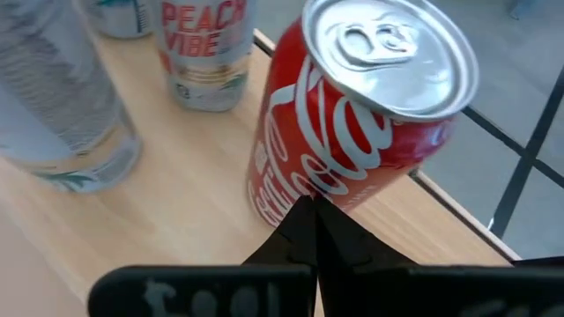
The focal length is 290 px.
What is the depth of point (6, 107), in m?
0.092
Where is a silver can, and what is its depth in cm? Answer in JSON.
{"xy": [204, 26], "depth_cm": 13.4}
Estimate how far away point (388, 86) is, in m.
0.079
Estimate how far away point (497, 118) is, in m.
1.423
